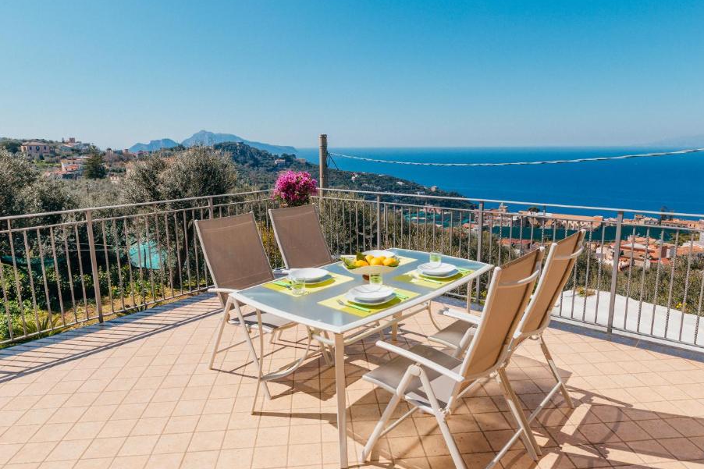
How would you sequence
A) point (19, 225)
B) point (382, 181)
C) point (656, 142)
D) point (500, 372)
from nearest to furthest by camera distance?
point (500, 372) → point (382, 181) → point (19, 225) → point (656, 142)

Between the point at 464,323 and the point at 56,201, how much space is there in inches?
522

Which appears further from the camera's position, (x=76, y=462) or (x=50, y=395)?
(x=50, y=395)

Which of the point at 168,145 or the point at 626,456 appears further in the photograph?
the point at 168,145

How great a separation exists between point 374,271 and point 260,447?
48.5 inches

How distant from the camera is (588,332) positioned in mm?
3941

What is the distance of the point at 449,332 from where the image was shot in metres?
2.77

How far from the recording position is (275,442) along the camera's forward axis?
8.07 feet

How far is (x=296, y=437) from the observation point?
251 cm

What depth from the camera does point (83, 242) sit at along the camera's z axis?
523 inches

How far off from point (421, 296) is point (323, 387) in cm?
111

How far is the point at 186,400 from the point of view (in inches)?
116

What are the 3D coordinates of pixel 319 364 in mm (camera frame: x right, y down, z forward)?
(-254, 1029, 3472)

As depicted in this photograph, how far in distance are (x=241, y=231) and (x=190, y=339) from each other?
3.82 ft

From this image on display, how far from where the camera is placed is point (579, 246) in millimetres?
2415

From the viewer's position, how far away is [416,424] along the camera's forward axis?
262cm

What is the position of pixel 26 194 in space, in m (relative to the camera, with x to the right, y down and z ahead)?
(-8.51, -1.04, 11.67)

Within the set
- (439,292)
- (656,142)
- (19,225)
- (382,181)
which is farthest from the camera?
(656,142)

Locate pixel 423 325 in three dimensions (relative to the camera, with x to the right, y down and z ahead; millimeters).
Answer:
(695, 886, 4217)

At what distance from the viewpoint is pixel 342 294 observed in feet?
8.68

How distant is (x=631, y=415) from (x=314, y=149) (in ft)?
16.1

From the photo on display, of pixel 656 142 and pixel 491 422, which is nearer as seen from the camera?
pixel 491 422

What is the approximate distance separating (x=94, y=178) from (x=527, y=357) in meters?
16.1
